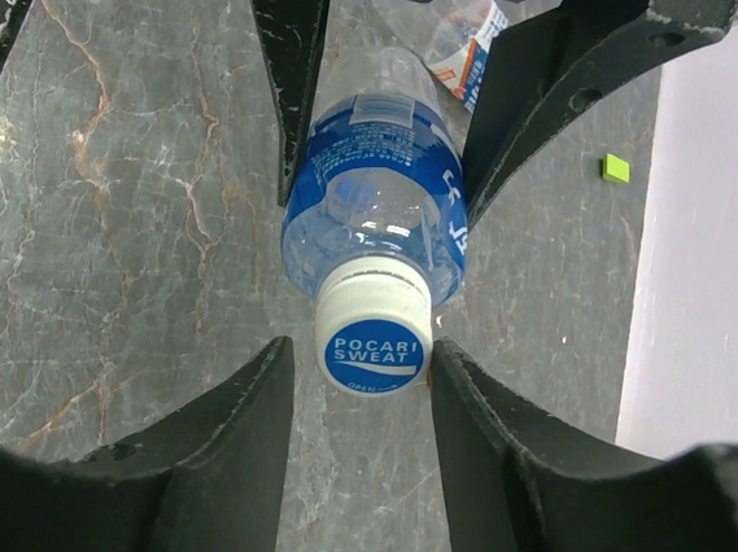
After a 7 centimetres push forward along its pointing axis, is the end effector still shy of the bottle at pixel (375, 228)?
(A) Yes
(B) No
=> B
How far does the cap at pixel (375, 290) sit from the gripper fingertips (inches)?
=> 0.8 inches
